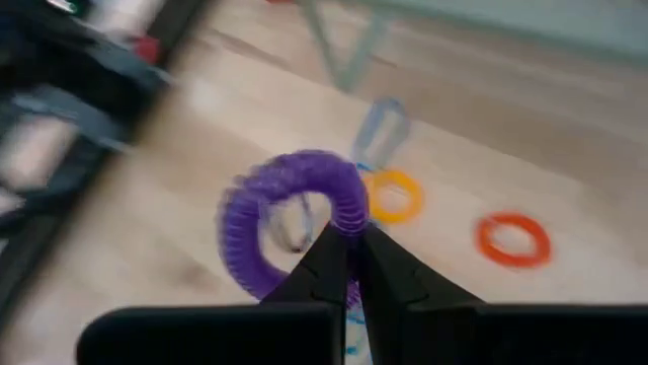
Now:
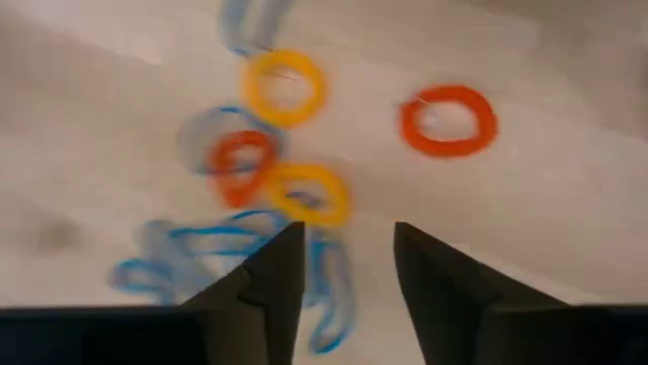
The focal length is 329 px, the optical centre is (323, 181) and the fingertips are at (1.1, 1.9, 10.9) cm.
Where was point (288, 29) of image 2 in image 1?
[399, 158]
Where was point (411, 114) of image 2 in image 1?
[484, 229]
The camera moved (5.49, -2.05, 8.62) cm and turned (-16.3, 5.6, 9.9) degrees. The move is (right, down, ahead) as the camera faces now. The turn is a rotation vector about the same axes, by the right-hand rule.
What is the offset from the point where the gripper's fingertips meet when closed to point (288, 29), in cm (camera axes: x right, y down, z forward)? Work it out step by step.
Match in image 1: (399, 158)
Lens distortion: small
Without the rotation = (399, 158) rotated by (16.3, -5.6, -9.9) degrees = (356, 50)
Shift in x = 356 - 288 = 68 px
Pixels from centre = 356 - 323 = 33 px
Depth = (focal length × move right - pixels from centre × move ahead) / shift = (329 × 5.49 - 33 × 8.62) / 68 = (1806.21 - 284.46) / 68 = 1521.75 / 68 = 22.4 cm
Right of the camera = (x - centre x) × depth / focal length = (288 - 323) × 22.4 / 329 = -2.4 cm
Down from the camera = (y - centre y) × depth / focal length = (29 - 181) × 22.4 / 329 = -10.3 cm
From the fingertips = (right, down, depth) - fingertips = (-2.4, -10.3, 22.4) - (1.1, 1.9, 10.9) = (-3.5, -12.2, 11.5) cm
Between the fingers? no
